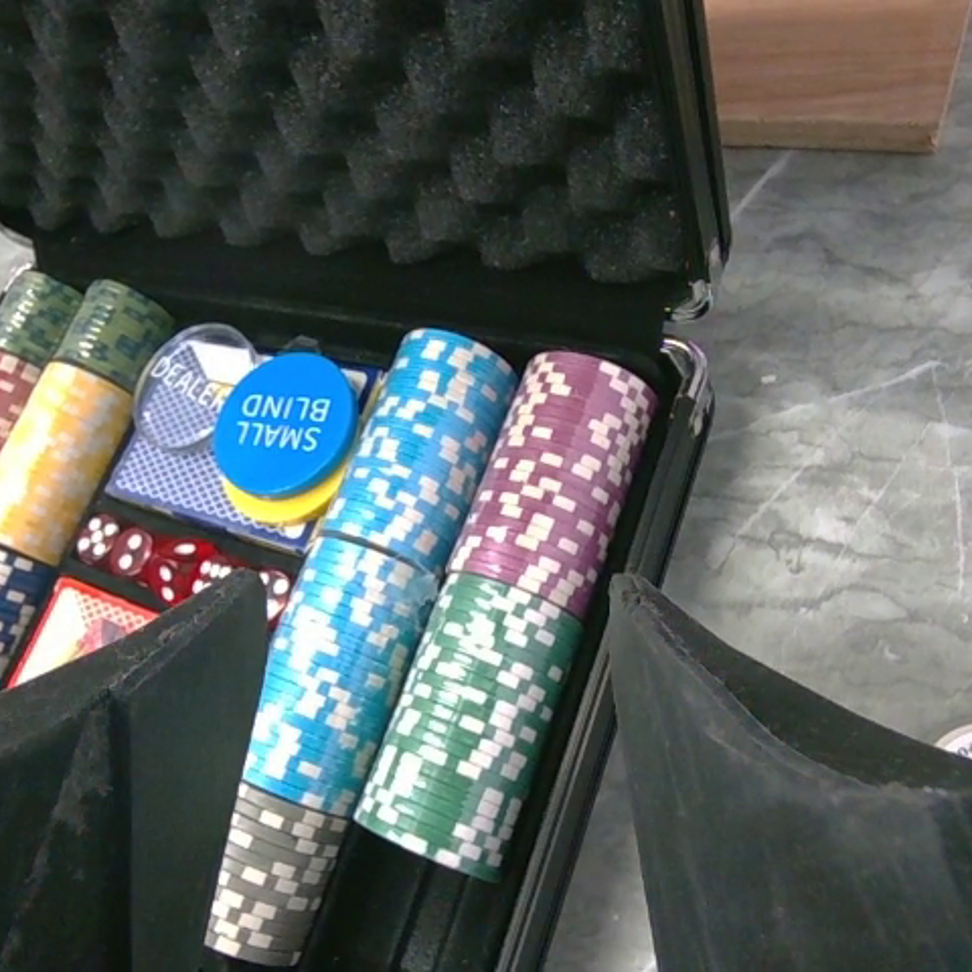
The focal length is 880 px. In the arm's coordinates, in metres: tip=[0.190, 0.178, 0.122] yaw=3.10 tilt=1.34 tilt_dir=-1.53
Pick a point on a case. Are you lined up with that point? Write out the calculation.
Case: at (347, 171)
Going straight down, the gripper lands at: (571, 696)
Gap right in the image: about -0.047 m
Gap up in the image: about 0.151 m
Image right, in the arm's axes = (cos(yaw), sin(yaw)) = (cos(3.10), sin(3.10)) = (-0.999, 0.042)
Image up, in the arm's axes = (-sin(yaw), cos(yaw)) = (-0.042, -0.999)
Move = gap right * image right + gap up * image up = -0.047 * (-0.999, 0.042) + 0.151 * (-0.042, -0.999) = (0.041, -0.153) m
New position = tip + move = (0.190, 0.178) + (0.041, -0.153) = (0.231, 0.025) m
Length of the move = sqrt(0.041^2 + (-0.153)^2) = 0.158 m
Lined up (within 0.02 m)? 0.158 >= 0.02, so no
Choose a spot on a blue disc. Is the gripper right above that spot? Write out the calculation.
Blue disc: at (288, 414)
Going straight down, the gripper lands at: (571, 696)
Gap right in the image: about -0.083 m
Gap up in the image: about 0.094 m
Image right, in the arm's axes = (cos(yaw), sin(yaw)) = (cos(3.10), sin(3.10)) = (-0.999, 0.042)
Image up, in the arm's axes = (-sin(yaw), cos(yaw)) = (-0.042, -0.999)
Move = gap right * image right + gap up * image up = -0.083 * (-0.999, 0.042) + 0.094 * (-0.042, -0.999) = (0.079, -0.097) m
New position = tip + move = (0.190, 0.178) + (0.079, -0.097) = (0.269, 0.081) m
Length of the move = sqrt(0.079^2 + (-0.097)^2) = 0.125 m
Lined up (within 0.02 m)? 0.125 >= 0.02, so no
